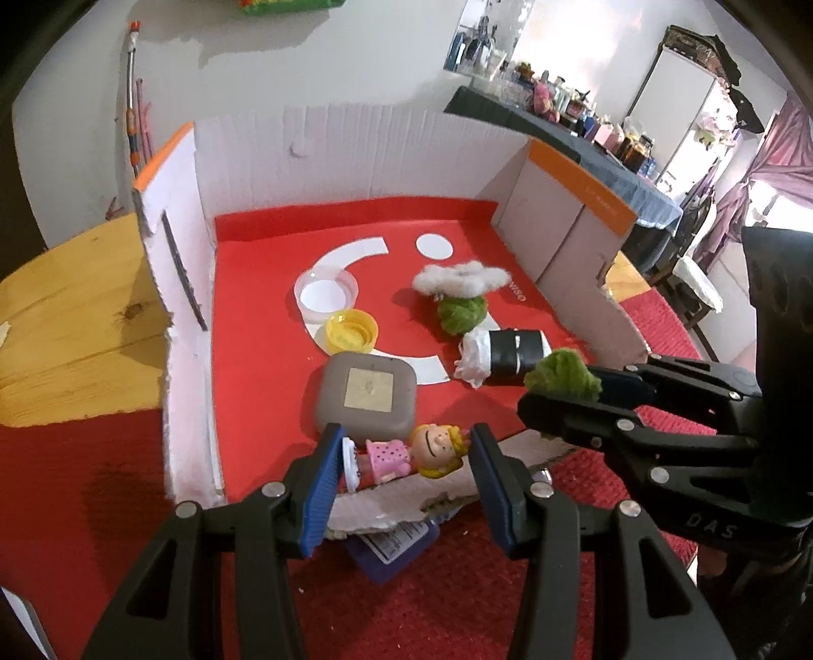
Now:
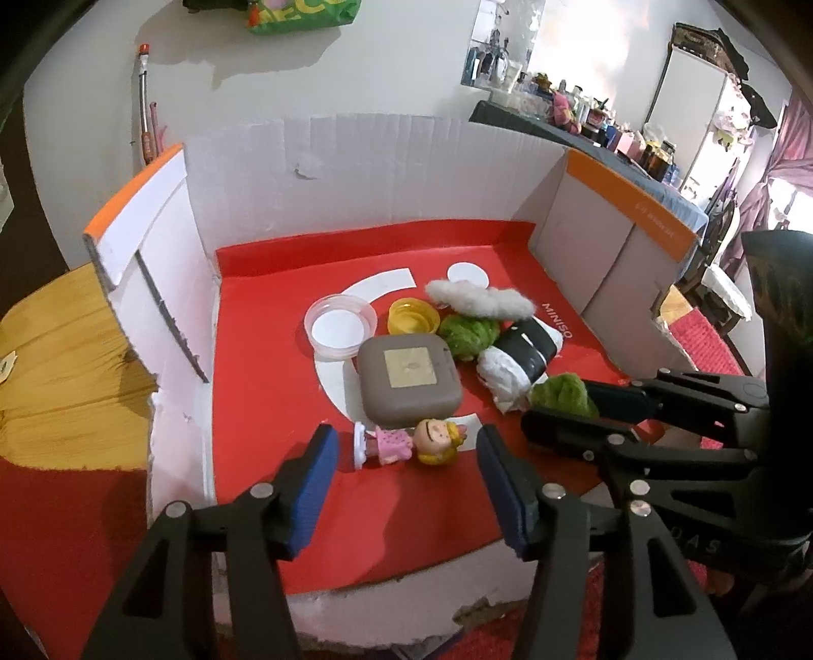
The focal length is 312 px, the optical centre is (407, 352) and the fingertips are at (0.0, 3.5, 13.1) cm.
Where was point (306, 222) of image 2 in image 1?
[296, 194]
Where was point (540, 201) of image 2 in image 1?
[503, 183]
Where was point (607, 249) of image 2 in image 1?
[560, 226]
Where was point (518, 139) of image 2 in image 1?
[484, 130]
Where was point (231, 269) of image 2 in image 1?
[227, 234]
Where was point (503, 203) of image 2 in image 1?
[470, 184]
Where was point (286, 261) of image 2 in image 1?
[276, 228]
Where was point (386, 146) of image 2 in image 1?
[369, 133]
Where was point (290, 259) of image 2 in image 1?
[279, 226]
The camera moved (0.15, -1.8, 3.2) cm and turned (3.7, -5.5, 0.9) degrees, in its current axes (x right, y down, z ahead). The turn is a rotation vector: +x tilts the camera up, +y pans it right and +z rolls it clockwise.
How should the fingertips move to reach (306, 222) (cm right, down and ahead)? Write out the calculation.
Same point in image 1: (296, 194)
Lens distortion: too large to triangulate
Depth ~ 18.8 cm
Right of the camera ~ -6.7 cm
Down from the camera ~ -8.7 cm
From the fingertips = (right, down, depth) - fingertips = (-6.7, -8.7, 18.8) - (0.0, 3.5, 13.1) = (-6.7, -12.2, 5.7) cm
Would closing now pinch that exact spot? no
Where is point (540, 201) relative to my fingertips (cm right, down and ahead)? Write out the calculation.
Same point in image 1: (503, 183)
Lens distortion: too large to triangulate
Depth ~ 22.4 cm
Right of the camera ~ 11.3 cm
Down from the camera ~ -12.8 cm
From the fingertips = (right, down, depth) - fingertips = (11.3, -12.8, 22.4) - (0.0, 3.5, 13.1) = (11.3, -16.3, 9.3) cm
Would closing now pinch that exact spot? no
